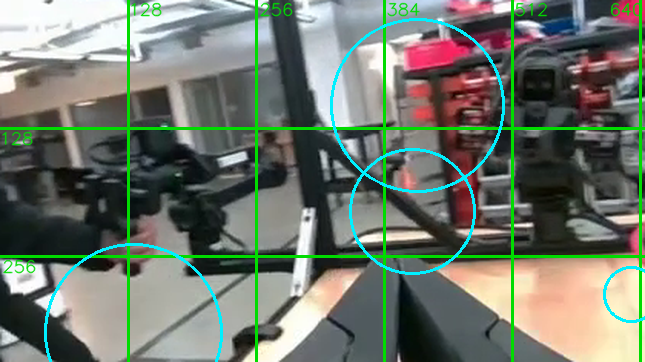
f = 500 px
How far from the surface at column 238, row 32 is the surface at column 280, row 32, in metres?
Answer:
Straight line: 4.92 meters.
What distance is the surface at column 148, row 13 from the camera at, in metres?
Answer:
5.39 meters, roughly.
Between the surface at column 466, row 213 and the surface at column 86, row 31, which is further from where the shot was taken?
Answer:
It's the surface at column 86, row 31.
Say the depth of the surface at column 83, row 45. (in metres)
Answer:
Looks like 5.35 meters.
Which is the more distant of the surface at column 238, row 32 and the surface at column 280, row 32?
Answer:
The surface at column 238, row 32 is further away.
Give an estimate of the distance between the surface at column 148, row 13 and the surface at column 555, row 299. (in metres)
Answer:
Best guess: 5.62 meters.
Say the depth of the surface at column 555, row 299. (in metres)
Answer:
The camera is 0.57 meters from the surface at column 555, row 299.
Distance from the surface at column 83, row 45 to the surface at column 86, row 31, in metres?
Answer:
That's roughly 0.15 meters.
